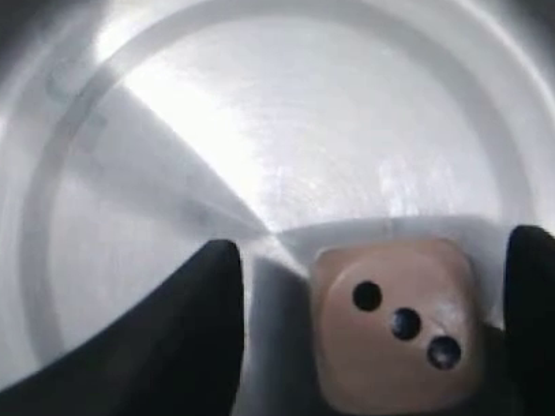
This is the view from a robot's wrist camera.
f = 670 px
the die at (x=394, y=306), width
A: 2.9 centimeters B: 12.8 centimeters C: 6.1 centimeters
A: 2.9 centimeters

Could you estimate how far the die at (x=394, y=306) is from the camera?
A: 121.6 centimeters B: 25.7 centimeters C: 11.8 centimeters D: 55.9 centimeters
C: 11.8 centimeters

